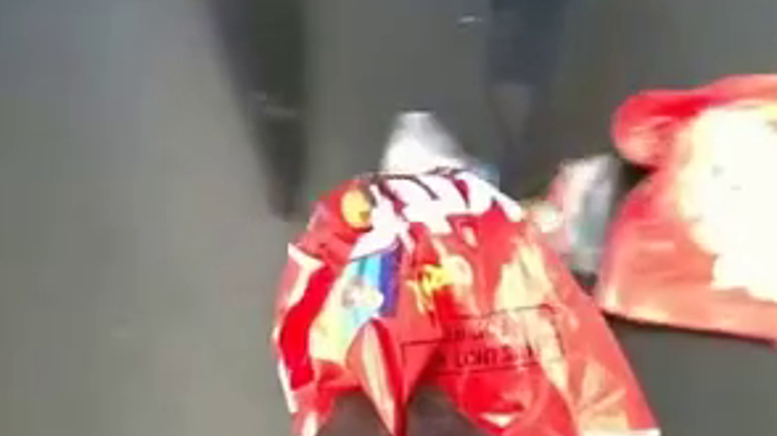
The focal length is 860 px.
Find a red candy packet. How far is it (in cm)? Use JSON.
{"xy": [738, 257], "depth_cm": 24.3}
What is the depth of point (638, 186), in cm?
25.8
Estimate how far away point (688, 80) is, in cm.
27.0
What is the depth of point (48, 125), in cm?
30.9
